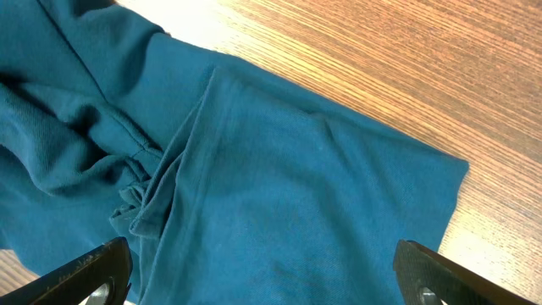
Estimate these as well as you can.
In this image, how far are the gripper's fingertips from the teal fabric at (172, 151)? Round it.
roughly 0.14 metres

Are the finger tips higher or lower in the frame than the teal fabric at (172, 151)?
lower

